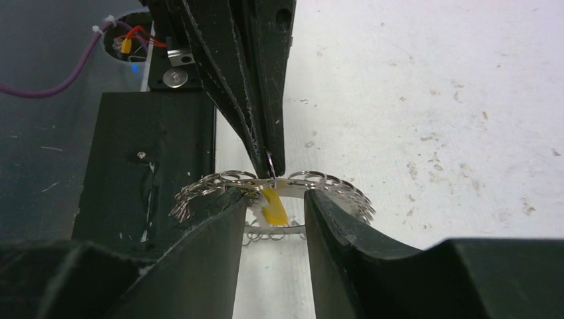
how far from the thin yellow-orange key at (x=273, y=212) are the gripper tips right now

1.1in

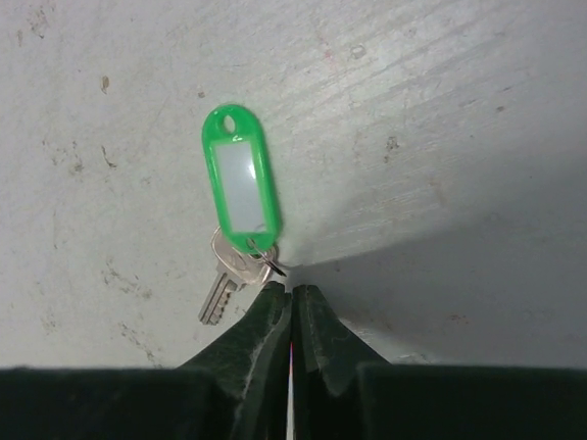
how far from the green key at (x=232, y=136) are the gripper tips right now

2.1in

